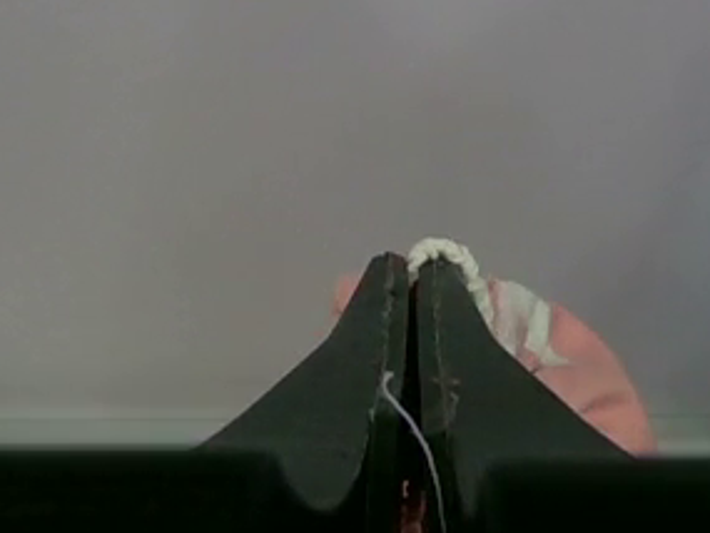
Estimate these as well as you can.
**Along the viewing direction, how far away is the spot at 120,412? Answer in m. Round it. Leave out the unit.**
0.73

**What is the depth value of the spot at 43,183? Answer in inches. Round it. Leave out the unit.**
22

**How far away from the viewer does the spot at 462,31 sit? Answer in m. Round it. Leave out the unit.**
0.45

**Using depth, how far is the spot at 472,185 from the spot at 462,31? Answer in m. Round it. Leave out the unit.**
0.10

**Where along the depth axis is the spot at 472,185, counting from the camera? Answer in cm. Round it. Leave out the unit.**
53

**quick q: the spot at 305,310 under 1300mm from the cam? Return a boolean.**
True

